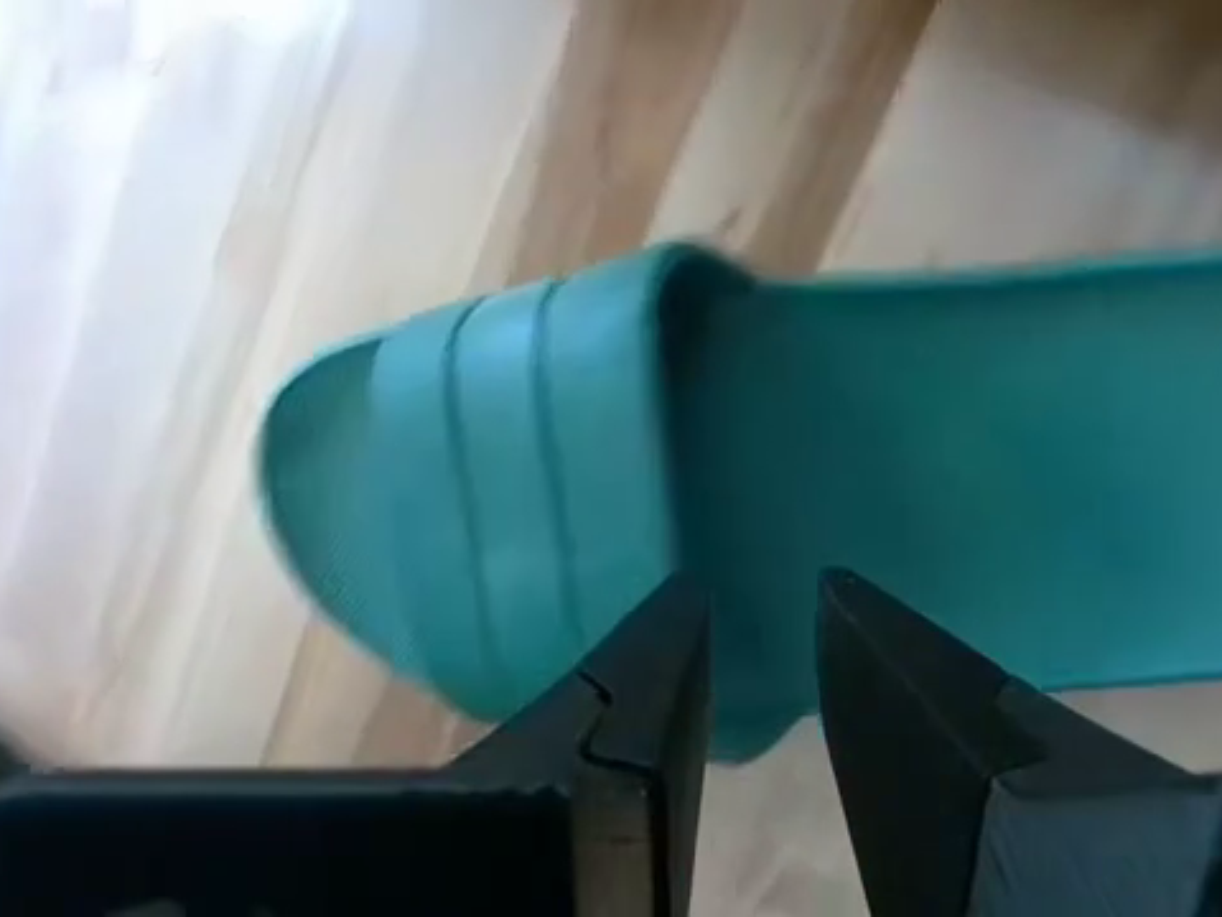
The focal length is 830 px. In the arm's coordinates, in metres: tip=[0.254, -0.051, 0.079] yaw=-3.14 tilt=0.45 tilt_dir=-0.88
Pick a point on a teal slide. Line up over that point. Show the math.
Teal slide: at (1149, 459)
Going straight down, the gripper lands at: (847, 552)
Offset right in the image ≈ 0.059 m
Offset up in the image ≈ 0.020 m
Image right, in the arm's axes = (cos(yaw), sin(yaw)) = (cos(-3.14), sin(-3.14)) = (-1.000, -0.002)
Image up, in the arm's axes = (-sin(yaw), cos(yaw)) = (0.002, -1.000)
Move = offset right × image right + offset up × image up = 0.059 × (-1.000, -0.002) + 0.020 × (0.002, -1.000) = (-0.059, -0.020) m
New position = tip + move = (0.254, -0.051) + (-0.059, -0.020) = (0.195, -0.071) m
Distance to move = √((-0.059)² + (-0.020)²) = 0.062 m
Lined up to begin with (within 0.02 m)? 0.062 ≥ 0.02, so no
